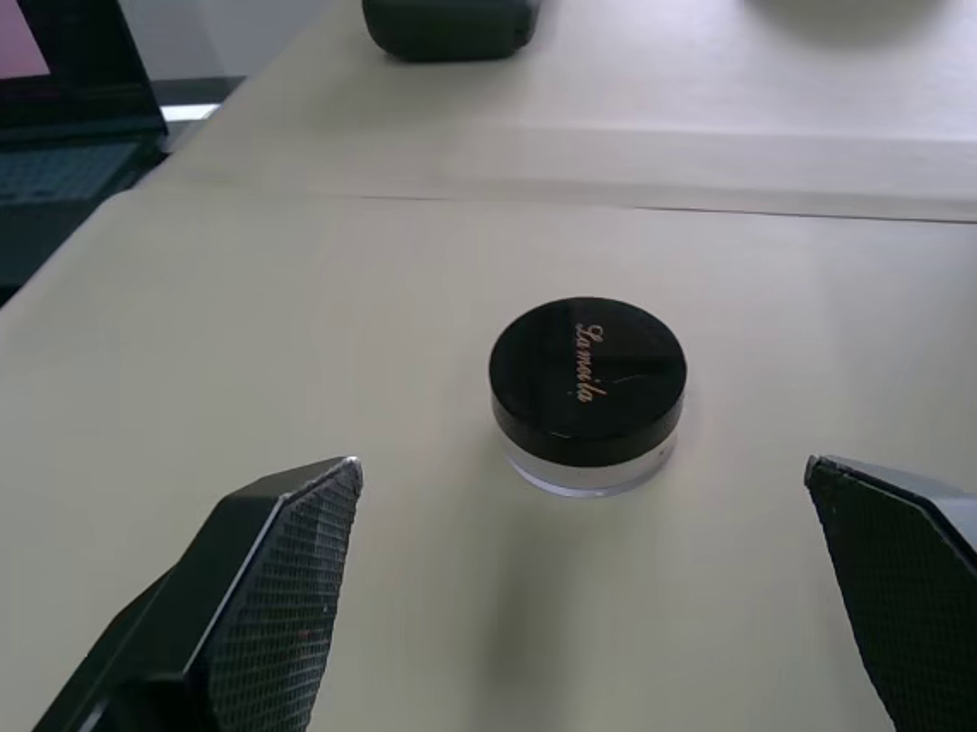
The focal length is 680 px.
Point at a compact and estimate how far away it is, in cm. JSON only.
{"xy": [587, 371], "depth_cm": 17.6}
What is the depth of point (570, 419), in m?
0.17
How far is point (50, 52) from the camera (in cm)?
60.8
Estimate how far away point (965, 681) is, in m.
0.07
